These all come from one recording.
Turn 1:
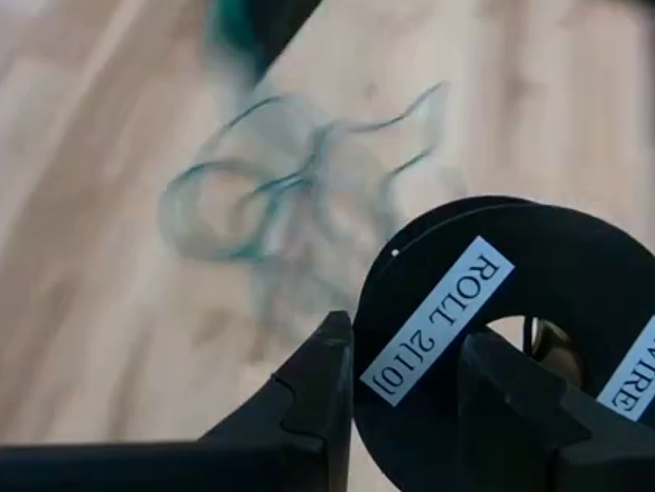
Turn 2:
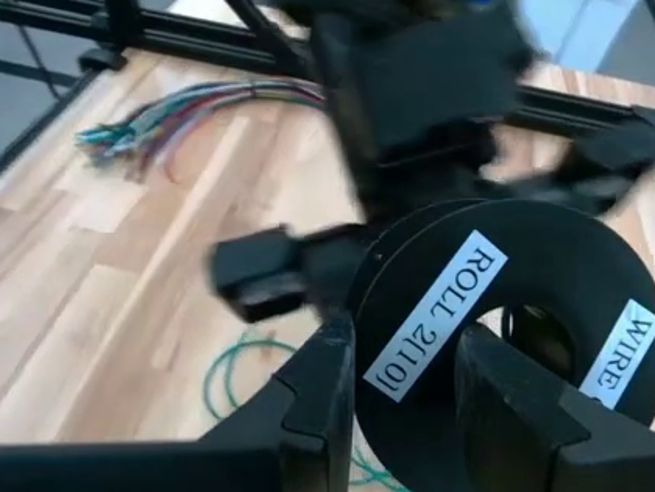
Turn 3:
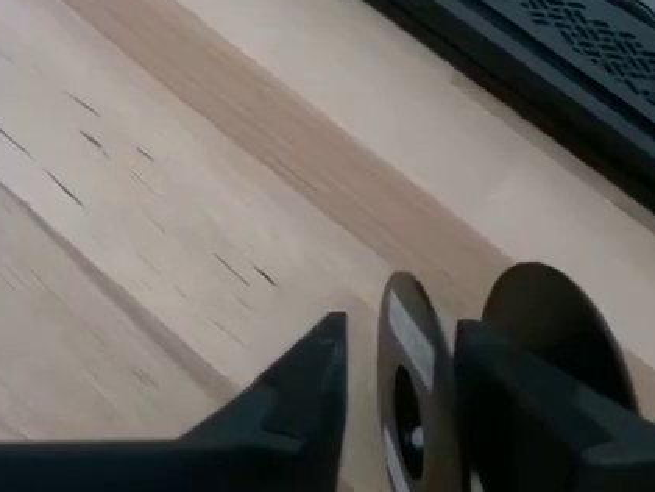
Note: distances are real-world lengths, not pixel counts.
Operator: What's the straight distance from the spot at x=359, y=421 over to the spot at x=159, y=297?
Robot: 6.7 centimeters
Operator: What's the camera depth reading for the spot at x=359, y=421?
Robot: 14.1 centimeters
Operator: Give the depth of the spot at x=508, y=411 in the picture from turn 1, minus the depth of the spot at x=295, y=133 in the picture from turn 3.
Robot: -10.2 centimeters
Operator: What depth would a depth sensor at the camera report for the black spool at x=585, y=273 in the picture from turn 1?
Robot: 10.2 centimeters
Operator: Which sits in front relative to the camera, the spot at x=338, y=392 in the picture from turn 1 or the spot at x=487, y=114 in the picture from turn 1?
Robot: the spot at x=338, y=392 in the picture from turn 1
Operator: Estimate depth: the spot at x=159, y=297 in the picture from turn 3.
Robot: 14.9 centimeters
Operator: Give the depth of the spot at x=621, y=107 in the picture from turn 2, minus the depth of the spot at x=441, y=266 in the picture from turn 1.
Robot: 55.5 centimeters
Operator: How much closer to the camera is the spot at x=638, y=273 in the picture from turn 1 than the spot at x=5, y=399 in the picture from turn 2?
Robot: 27.4 centimeters
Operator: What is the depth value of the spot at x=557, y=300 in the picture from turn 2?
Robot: 10.6 centimeters
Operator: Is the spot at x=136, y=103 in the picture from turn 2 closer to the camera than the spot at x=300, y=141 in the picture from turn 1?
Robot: no
